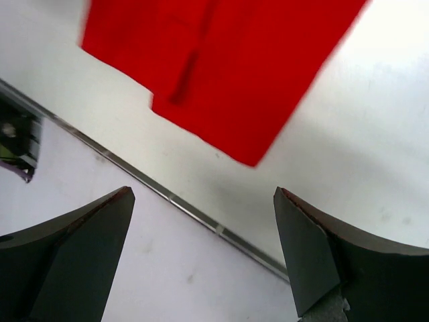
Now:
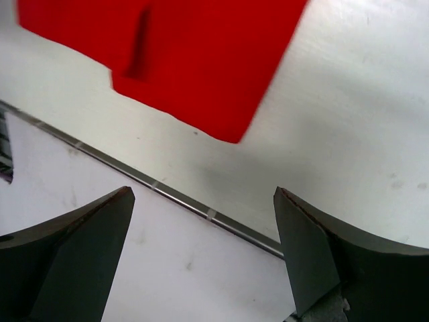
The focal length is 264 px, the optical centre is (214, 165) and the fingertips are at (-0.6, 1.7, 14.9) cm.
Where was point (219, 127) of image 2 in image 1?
[240, 151]
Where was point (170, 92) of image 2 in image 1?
[203, 118]
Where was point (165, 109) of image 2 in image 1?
[196, 132]
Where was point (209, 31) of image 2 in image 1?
[244, 75]
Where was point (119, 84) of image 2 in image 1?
[158, 106]
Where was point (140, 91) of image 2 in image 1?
[176, 114]
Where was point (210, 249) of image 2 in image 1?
[213, 263]
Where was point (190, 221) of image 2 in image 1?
[199, 234]
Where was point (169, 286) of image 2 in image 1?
[166, 298]
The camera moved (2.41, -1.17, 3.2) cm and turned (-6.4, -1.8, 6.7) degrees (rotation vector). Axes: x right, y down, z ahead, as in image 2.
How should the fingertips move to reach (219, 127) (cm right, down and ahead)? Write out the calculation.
Same point in image 1: (240, 151)
Lens distortion: small
With the camera's turn undone = (240, 151) rotated by (6.4, 1.8, -6.7) degrees = (245, 118)
Shift in x = 245 − 219 = 26 px
Pixels from centre = 245 − 214 = 31 px
Depth = (focal length × move right − pixels from centre × move ahead) ÷ shift = (264 × 2.41 − 31 × 3.2) ÷ 26 = (636.24 − 99.2) ÷ 26 = 537.04 ÷ 26 = 20.7 cm
Right of the camera = (x − centre x) × depth ÷ focal length = (219 − 214) × 20.7 ÷ 264 = 0.4 cm
Down from the camera = (y − centre y) × depth ÷ focal length = (127 − 165) × 20.7 ÷ 264 = -3.0 cm
Offset = (right, down, depth) − fingertips = (0.4, -3.0, 20.7) − (-0.6, 1.7, 14.9) = (1.0, -4.7, 5.8) cm
Between the fingers? no
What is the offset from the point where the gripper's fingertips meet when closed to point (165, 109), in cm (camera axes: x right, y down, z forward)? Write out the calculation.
Same point in image 1: (196, 132)
Lens distortion: small
With the camera's turn undone = (196, 132) rotated by (6.4, 1.8, -6.7) degrees = (198, 104)
Shift in x = 198 − 165 = 33 px
Pixels from centre = 198 − 214 = -16 px
Depth = (focal length × move right − pixels from centre × move ahead) ÷ shift = (264 × 2.41 − (-16) × 3.2) ÷ 33 = (636.24 − (-51.2)) ÷ 33 = 687.44 ÷ 33 = 20.8 cm
Right of the camera = (x − centre x) × depth ÷ focal length = (165 − 214) × 20.8 ÷ 264 = -3.9 cm
Down from the camera = (y − centre y) × depth ÷ focal length = (109 − 165) × 20.8 ÷ 264 = -4.4 cm
Offset = (right, down, depth) − fingertips = (-3.9, -4.4, 20.8) − (-0.6, 1.7, 14.9) = (-3.3, -6.1, 5.9) cm
Between the fingers? no
